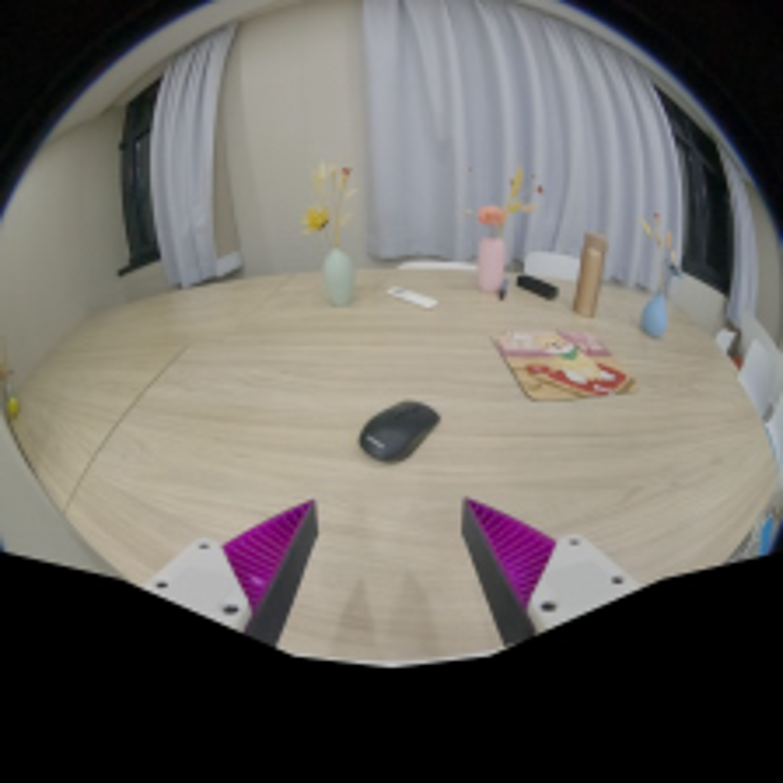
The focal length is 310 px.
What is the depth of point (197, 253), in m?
1.088
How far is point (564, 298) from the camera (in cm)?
73.5
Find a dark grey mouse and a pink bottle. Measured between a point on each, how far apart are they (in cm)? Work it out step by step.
Dark grey mouse: at (396, 435), depth ≈ 33.9 cm
Pink bottle: at (491, 249), depth ≈ 66.3 cm
Gap across the image ≈ 45.7 cm
Depth gap = 66.3 - 33.9 = 32.4 cm
Straight-line distance = sqrt(gap across the image^2 + depth gap^2) = sqrt(45.7^2 + 32.4^2) = 56.0 cm
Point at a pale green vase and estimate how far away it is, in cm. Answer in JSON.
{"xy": [337, 270], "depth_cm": 62.4}
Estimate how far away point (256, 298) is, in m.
0.794
